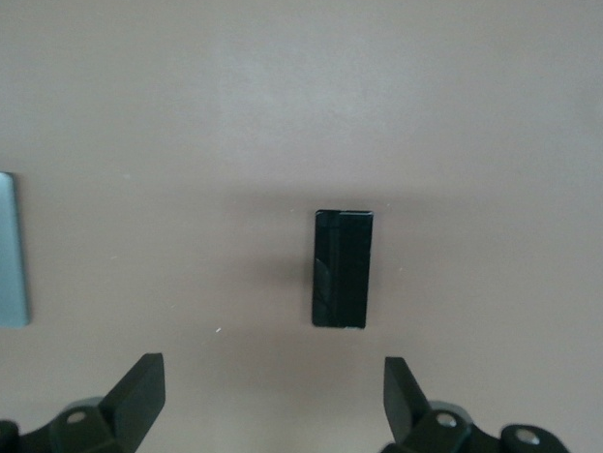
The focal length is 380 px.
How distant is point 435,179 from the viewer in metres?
0.458

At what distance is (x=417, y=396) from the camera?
4.60 inches

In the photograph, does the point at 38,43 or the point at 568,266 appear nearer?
the point at 38,43

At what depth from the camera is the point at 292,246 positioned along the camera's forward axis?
1.585 feet

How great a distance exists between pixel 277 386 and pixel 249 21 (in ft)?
1.550

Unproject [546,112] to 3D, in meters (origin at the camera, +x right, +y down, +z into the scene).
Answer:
(0.288, -0.134, 0.437)

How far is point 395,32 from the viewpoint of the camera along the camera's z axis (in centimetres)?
42.2

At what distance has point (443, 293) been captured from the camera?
49.1 centimetres

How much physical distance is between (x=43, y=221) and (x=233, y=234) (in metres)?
0.250

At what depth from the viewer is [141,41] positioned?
432 mm

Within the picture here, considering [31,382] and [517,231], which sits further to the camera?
[31,382]

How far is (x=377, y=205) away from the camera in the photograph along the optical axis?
0.468m

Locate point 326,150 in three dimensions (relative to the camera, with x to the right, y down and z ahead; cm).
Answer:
(3.0, -9.2, 45.4)

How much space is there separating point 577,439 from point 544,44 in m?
0.541

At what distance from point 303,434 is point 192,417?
16.5 centimetres

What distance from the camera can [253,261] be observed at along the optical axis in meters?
0.489

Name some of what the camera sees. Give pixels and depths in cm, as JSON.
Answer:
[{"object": "phone", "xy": [343, 270], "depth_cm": 47.5}]

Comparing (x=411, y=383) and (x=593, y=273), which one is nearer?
(x=411, y=383)
